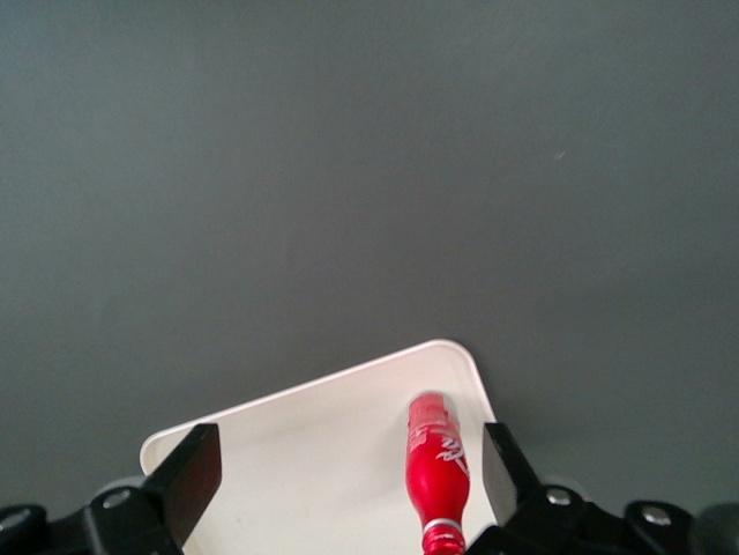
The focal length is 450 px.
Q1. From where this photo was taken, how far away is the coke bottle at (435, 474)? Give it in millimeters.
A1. ~278 mm

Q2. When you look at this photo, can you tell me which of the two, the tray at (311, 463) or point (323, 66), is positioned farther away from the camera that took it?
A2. the tray at (311, 463)

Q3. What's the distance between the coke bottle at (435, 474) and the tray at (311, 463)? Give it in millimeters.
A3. ~213 mm

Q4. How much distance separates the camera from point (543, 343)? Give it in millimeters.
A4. ~419 mm

